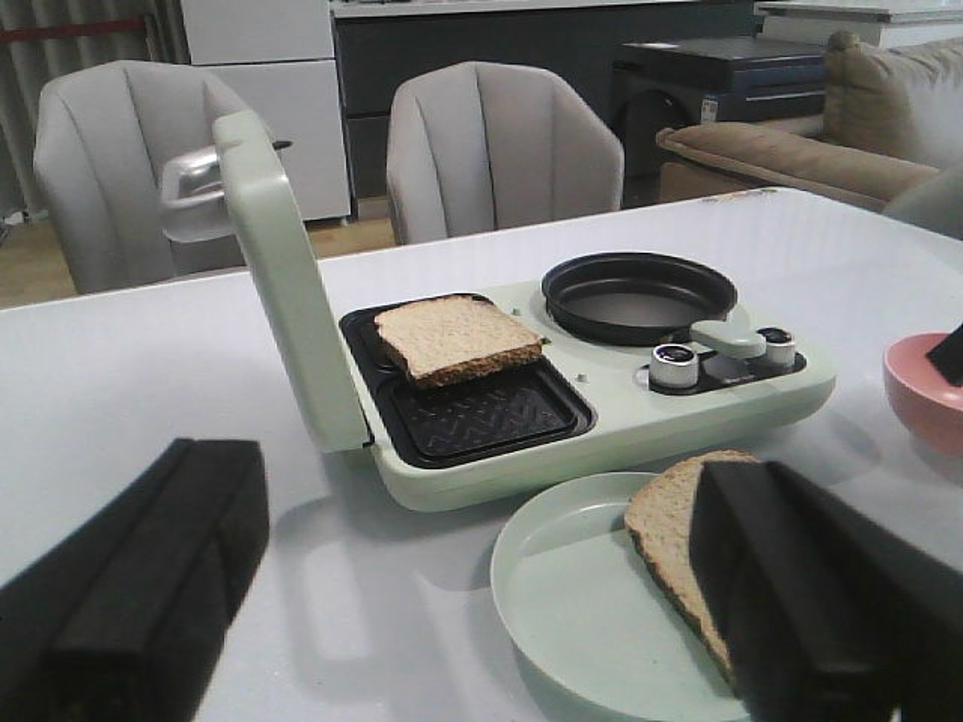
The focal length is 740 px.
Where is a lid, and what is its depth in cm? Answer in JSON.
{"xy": [273, 236], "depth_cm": 34.6}
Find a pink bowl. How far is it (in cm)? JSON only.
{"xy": [927, 405], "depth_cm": 50.5}
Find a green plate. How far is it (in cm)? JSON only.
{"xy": [580, 602], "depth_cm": 42.1}
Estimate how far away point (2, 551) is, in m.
0.479
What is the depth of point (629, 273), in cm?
70.7
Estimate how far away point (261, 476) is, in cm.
10.4
